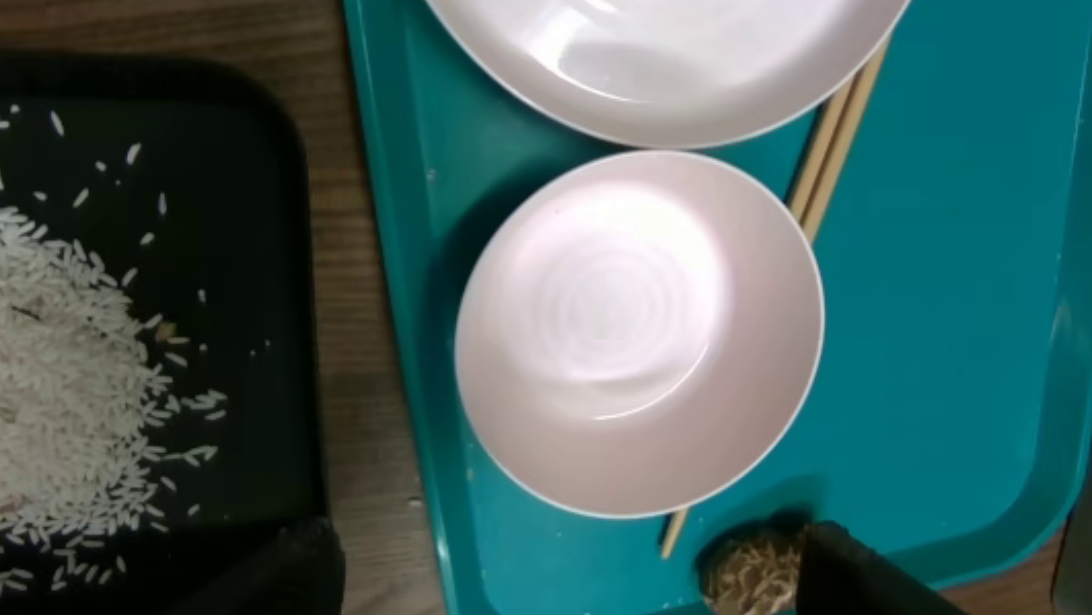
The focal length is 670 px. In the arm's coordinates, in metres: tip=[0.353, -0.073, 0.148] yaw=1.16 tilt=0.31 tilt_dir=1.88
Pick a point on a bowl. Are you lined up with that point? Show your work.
Bowl: at (638, 346)
Where the gripper would land: (478, 324)
Gap right in the picture: about 0.060 m
Gap up in the picture: about -0.016 m
Picture right, in the arm's axes = (cos(yaw), sin(yaw)) = (cos(1.16), sin(1.16)) = (0.399, 0.917)
Picture up, in the arm's axes = (-sin(yaw), cos(yaw)) = (-0.917, 0.399)
Move = gap right * picture right + gap up * picture up = 0.060 * (0.399, 0.917) + (-0.016) * (-0.917, 0.399) = (0.039, 0.049) m
New position = tip + move = (0.353, -0.073) + (0.039, 0.049) = (0.392, -0.024) m
Length of the move = sqrt(0.039^2 + 0.049^2) = 0.063 m
Lined up (within 0.02 m)? 0.063 >= 0.02, so no
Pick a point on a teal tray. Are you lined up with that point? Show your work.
Teal tray: at (930, 455)
Where the gripper would land: (478, 324)
Gap right in the picture: about 0.210 m
Gap up in the picture: about -0.081 m
Picture right, in the arm's axes = (cos(yaw), sin(yaw)) = (cos(1.16), sin(1.16)) = (0.399, 0.917)
Picture up, in the arm's axes = (-sin(yaw), cos(yaw)) = (-0.917, 0.399)
Move = gap right * picture right + gap up * picture up = 0.210 * (0.399, 0.917) + (-0.081) * (-0.917, 0.399) = (0.158, 0.160) m
New position = tip + move = (0.353, -0.073) + (0.158, 0.160) = (0.511, 0.087) m
Length of the move = sqrt(0.158^2 + 0.160^2) = 0.225 m
Lined up (within 0.02 m)? 0.225 >= 0.02, so no
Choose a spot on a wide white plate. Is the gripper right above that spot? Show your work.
Wide white plate: at (675, 46)
Where the gripper would land: (478, 324)
Gap right in the picture: about 0.070 m
Gap up in the picture: about 0.089 m
Picture right, in the arm's axes = (cos(yaw), sin(yaw)) = (cos(1.16), sin(1.16)) = (0.399, 0.917)
Picture up, in the arm's axes = (-sin(yaw), cos(yaw)) = (-0.917, 0.399)
Move = gap right * picture right + gap up * picture up = 0.070 * (0.399, 0.917) + 0.089 * (-0.917, 0.399) = (-0.054, 0.100) m
New position = tip + move = (0.353, -0.073) + (-0.054, 0.100) = (0.299, 0.027) m
Length of the move = sqrt((-0.054)^2 + 0.100^2) = 0.114 m
Lined up (within 0.02 m)? 0.114 >= 0.02, so no
